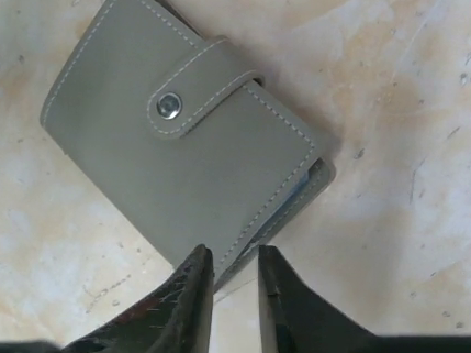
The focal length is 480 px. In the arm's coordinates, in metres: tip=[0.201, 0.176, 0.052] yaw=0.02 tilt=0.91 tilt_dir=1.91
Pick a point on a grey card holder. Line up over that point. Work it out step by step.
Grey card holder: pixel (163, 118)
Where the gripper would land: (277, 238)
Offset right in the image ~ -0.034 m
Offset up in the image ~ 0.046 m
Image right, in the arm's axes = (cos(yaw), sin(yaw)) = (cos(0.02), sin(0.02)) = (1.000, 0.020)
Image up, in the arm's axes = (-sin(yaw), cos(yaw)) = (-0.020, 1.000)
Move = offset right * image right + offset up * image up = -0.034 * (1.000, 0.020) + 0.046 * (-0.020, 1.000) = (-0.035, 0.045) m
New position = tip + move = (0.201, 0.176) + (-0.035, 0.045) = (0.166, 0.221) m
Distance to move = sqrt((-0.035)**2 + 0.045**2) = 0.057 m
Lined up before moving (within 0.02 m)? 0.057 >= 0.02, so no
